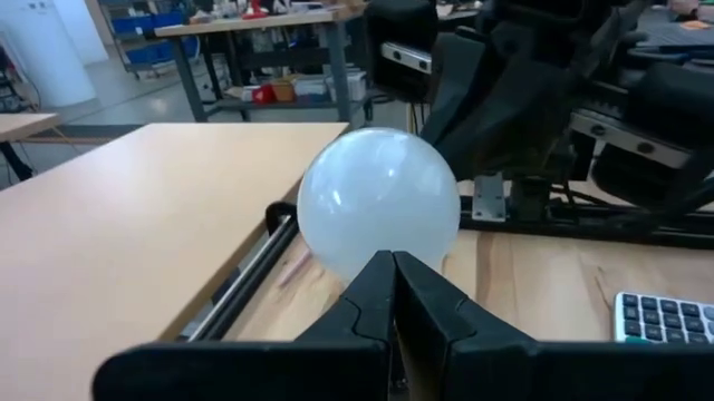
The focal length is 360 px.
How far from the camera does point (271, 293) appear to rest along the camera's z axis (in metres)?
0.490

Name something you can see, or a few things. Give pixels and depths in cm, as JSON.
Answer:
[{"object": "bulb", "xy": [377, 201], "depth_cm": 13.3}]

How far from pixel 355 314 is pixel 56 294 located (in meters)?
0.647

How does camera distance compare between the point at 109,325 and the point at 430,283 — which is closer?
the point at 430,283

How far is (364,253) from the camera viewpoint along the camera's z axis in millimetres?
133

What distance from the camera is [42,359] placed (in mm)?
423

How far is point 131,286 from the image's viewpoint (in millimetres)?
520

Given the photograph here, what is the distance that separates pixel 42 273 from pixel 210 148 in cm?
49.4

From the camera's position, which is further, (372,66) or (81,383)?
(81,383)

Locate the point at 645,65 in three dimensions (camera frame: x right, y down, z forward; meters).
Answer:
(0.565, -0.275, 0.709)

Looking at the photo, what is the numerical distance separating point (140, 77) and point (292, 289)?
619.4 cm

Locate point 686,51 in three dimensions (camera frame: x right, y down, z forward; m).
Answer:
(0.649, -0.303, 0.712)

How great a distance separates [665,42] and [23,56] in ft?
18.364

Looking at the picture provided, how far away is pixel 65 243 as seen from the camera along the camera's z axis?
64.1 cm

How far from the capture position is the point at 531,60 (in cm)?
16.8

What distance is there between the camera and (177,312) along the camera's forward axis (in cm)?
46.6

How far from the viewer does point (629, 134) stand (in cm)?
15.8

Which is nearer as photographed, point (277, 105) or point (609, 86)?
point (609, 86)
